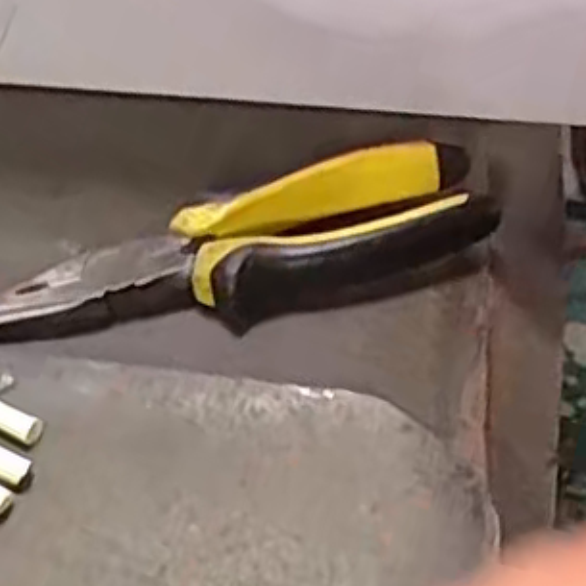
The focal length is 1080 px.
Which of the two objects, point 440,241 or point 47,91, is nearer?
point 440,241

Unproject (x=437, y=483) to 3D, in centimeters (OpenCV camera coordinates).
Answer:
(3.9, 5.1, 29.4)

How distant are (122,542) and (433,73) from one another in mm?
213

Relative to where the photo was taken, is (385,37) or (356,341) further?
(385,37)

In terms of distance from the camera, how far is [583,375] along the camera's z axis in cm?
136.1

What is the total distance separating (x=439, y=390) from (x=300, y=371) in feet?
0.14

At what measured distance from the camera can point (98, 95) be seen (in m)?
0.43

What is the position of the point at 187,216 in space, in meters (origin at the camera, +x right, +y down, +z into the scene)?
(-0.035, -0.025, 0.351)

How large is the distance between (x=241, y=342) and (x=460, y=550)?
9.6 cm

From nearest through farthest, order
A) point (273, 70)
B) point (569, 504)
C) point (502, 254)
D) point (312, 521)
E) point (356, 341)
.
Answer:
point (312, 521) < point (356, 341) < point (502, 254) < point (273, 70) < point (569, 504)

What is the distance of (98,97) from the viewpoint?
1.425 feet

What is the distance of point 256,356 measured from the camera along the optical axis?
331 mm

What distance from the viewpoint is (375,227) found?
1.115 feet

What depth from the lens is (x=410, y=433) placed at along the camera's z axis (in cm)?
30.5

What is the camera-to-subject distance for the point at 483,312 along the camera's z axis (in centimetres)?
34.9

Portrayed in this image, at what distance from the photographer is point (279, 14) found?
391mm

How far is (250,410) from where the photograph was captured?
0.32 m

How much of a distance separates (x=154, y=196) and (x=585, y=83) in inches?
6.65

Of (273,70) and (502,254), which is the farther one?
(273,70)

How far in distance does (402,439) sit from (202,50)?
0.600ft

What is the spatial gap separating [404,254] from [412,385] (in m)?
0.05

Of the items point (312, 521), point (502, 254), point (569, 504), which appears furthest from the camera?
point (569, 504)

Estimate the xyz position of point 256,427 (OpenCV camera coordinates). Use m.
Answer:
(-0.011, 0.038, 0.313)
